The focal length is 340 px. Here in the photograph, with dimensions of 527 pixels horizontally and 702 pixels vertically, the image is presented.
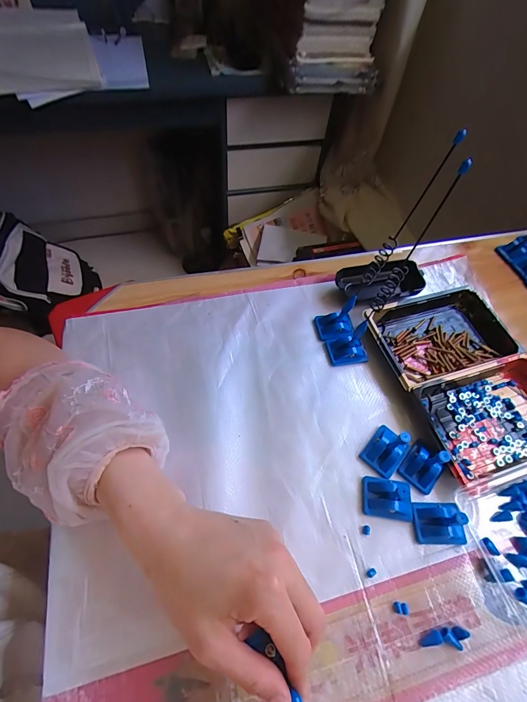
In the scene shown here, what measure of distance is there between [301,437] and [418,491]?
0.121 meters

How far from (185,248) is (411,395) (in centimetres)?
137.2

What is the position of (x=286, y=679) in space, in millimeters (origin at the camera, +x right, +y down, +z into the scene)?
(14, 197, 206)

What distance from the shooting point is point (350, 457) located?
340mm

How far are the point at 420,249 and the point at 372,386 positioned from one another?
27.6 centimetres

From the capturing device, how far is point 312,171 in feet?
3.985

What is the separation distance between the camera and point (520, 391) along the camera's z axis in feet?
1.288

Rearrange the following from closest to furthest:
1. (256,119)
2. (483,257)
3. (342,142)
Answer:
1. (483,257)
2. (256,119)
3. (342,142)

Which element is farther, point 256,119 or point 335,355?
point 256,119

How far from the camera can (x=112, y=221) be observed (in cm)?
151.8

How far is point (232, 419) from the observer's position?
0.347 meters

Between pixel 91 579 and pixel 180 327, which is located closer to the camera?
pixel 91 579

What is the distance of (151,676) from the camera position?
0.245 metres

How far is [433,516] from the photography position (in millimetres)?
308

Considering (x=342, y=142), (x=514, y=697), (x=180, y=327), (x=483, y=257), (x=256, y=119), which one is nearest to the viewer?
(x=514, y=697)

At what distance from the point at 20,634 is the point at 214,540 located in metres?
0.248

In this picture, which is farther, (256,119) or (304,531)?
(256,119)

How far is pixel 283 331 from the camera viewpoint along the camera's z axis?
414 mm

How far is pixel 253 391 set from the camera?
1.206 ft

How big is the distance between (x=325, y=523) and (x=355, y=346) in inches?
7.38

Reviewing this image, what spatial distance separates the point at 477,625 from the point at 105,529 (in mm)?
311

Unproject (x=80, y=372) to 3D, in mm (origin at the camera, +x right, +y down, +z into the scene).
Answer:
(-153, 18, 287)

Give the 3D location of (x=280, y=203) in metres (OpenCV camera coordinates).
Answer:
(0.060, -0.518, 1.200)
